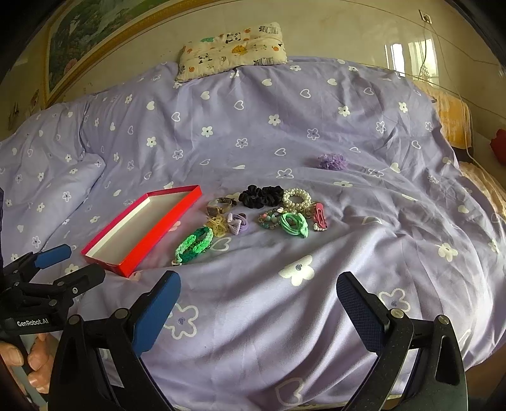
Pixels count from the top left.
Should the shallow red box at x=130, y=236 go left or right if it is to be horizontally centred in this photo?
right
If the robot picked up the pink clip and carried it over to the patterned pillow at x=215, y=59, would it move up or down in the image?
up
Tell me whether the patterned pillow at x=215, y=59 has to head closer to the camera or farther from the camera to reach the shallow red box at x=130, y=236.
closer
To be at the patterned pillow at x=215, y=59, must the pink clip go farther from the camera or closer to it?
farther
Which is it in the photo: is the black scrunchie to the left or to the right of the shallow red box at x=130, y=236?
right
